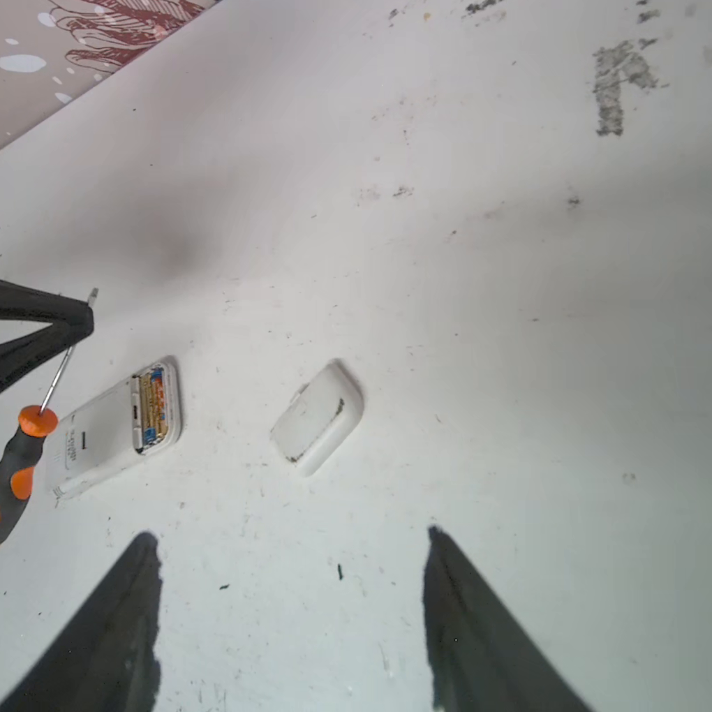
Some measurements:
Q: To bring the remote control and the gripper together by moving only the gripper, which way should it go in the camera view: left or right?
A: left
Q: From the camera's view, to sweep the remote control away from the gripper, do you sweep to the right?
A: no
